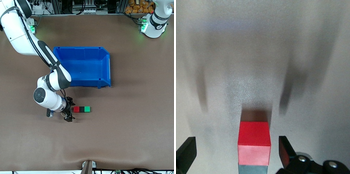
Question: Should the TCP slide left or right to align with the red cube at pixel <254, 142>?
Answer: right

